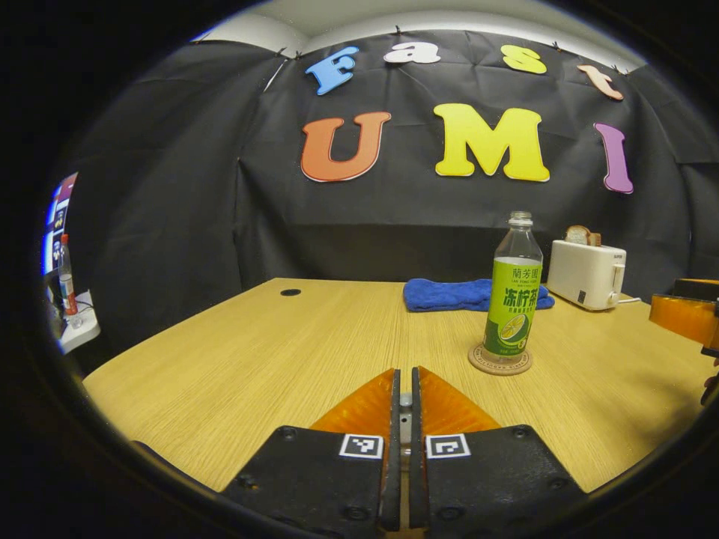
Input: From this vantage point, how far off is the wooden table at pixel (240, 351)?
Output: 301 mm
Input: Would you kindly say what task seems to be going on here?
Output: A gripper seems to be facing a tabletop with a bottle on it, perhaps ready to handle something, but the exact task isn't clear.
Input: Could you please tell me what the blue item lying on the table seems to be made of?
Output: Soft fabric, like towelling
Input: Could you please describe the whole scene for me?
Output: A gripper with orange fingers and black-and-white markers points towards a light wooden table. On the table are a bottle with a green label on a round coaster, a blue cloth and a white toaster with bread in it. Behind them, colourful letters hang on a black backdrop.
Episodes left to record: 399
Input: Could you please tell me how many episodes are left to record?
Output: There are 399 episodes left to record.
